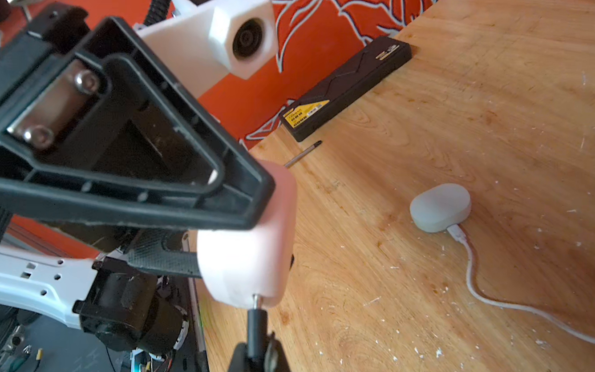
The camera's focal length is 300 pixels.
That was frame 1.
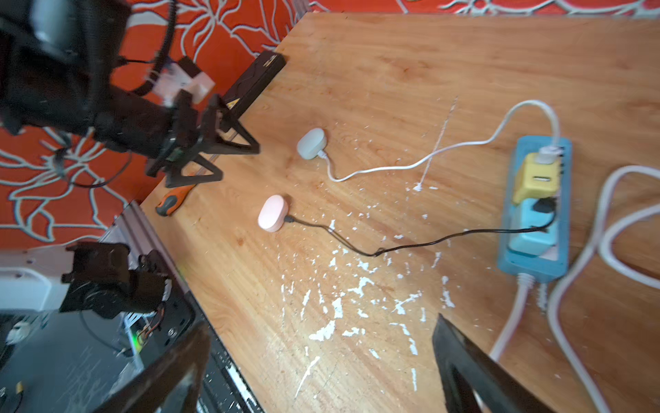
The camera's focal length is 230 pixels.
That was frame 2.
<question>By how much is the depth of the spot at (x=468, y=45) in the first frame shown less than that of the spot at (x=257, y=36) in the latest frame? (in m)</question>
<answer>0.165</answer>
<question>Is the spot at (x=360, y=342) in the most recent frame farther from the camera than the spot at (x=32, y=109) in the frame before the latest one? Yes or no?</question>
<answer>yes</answer>
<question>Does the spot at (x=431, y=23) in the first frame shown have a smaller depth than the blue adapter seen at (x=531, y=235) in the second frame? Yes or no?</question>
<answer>no</answer>
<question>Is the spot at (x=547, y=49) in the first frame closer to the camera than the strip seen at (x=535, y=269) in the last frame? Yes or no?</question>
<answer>no</answer>
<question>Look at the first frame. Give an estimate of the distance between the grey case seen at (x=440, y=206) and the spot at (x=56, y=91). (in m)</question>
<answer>0.353</answer>
